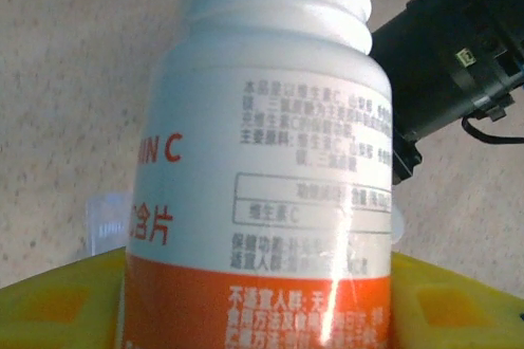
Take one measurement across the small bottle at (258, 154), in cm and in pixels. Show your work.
Physical size ≈ 3.9 cm
Edge pixels: (139, 152), (391, 157)
Size in the image = √((391 − 139)² + (157 − 152)²) = 252 px
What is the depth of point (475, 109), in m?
0.179
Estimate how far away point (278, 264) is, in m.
0.049
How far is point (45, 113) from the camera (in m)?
0.288
